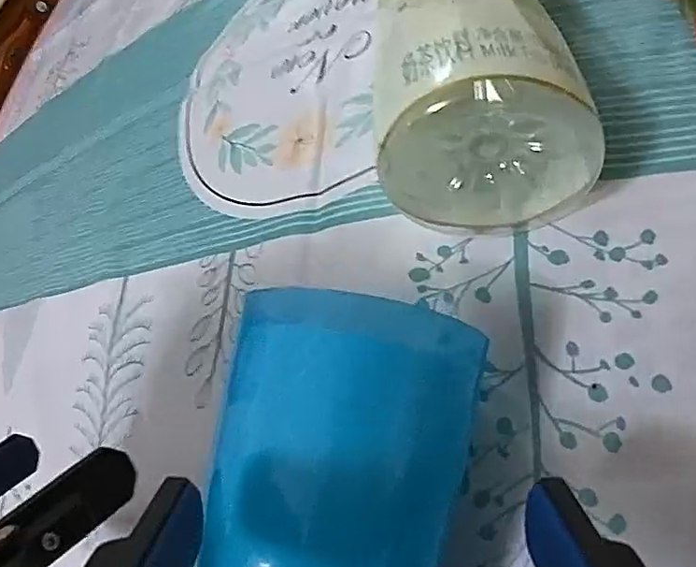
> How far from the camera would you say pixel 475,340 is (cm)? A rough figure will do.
It's about 14 centimetres away.
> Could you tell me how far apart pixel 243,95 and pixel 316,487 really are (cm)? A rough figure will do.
Just about 23 centimetres.
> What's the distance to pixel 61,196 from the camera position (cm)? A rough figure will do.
The depth is 39 centimetres.
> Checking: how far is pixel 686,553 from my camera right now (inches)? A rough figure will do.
That's 5 inches.
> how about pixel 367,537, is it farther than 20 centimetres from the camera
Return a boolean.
False
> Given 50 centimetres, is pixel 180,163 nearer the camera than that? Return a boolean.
True
